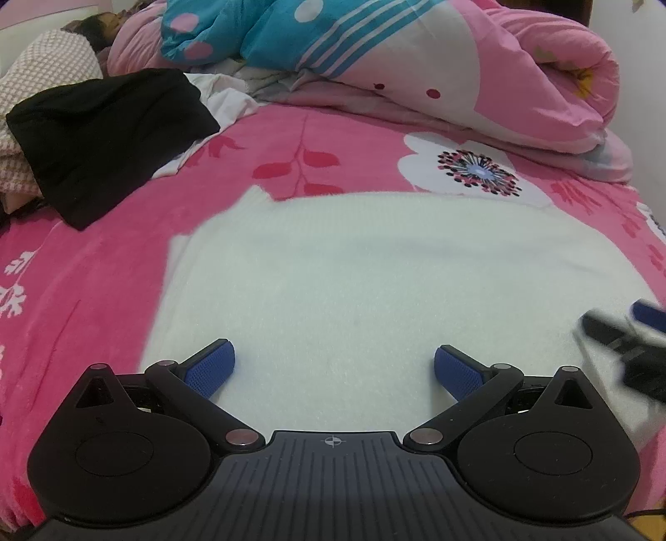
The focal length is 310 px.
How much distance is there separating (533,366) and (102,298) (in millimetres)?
291

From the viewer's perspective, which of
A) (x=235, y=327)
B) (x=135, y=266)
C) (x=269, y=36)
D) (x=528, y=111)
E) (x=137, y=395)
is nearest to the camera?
(x=137, y=395)

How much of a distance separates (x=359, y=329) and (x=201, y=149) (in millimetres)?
366

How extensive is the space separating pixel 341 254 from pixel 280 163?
0.685ft

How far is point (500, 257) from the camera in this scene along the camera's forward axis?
0.701 ft

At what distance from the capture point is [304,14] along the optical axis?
386mm

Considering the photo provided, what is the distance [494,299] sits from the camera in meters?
0.18

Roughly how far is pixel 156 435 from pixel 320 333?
0.350ft

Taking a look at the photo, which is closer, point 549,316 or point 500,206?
point 549,316

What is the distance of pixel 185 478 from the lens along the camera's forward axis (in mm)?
44

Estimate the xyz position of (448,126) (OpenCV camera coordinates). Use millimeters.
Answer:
(196, -253, 466)

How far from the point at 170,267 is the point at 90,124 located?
0.871 feet

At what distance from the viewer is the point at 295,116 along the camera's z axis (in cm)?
47.2

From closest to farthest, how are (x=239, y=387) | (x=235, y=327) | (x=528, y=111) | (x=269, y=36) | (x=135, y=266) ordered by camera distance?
(x=239, y=387), (x=235, y=327), (x=135, y=266), (x=528, y=111), (x=269, y=36)

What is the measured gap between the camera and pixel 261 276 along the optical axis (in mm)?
181

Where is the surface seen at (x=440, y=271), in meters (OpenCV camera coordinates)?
(0.069, -0.002, 0.195)

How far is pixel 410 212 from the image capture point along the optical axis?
0.834 feet

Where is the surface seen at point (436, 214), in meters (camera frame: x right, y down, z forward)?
(0.087, -0.051, 0.255)

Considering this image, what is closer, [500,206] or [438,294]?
[438,294]

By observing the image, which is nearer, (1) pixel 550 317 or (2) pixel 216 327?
(2) pixel 216 327

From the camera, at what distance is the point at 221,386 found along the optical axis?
0.13 m

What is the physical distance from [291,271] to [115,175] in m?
0.27

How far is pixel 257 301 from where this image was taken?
16.7cm
